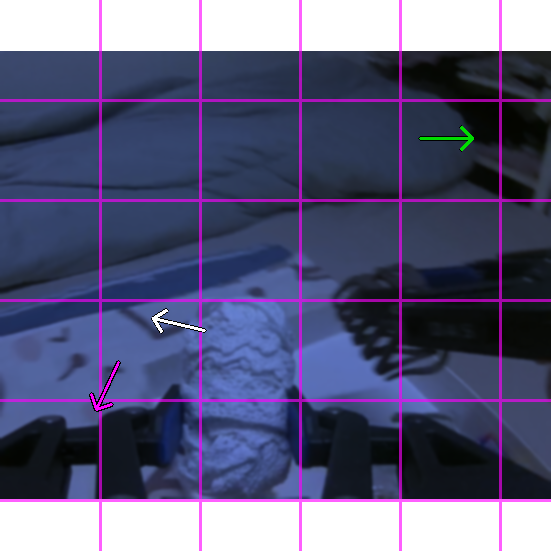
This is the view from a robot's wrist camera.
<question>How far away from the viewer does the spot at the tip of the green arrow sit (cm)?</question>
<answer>117.0</answer>
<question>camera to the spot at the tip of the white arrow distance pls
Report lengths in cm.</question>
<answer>44.1</answer>
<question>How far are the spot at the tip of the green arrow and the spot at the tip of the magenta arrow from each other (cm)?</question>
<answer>136.9</answer>
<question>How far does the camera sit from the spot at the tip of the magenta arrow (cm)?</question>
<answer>33.3</answer>
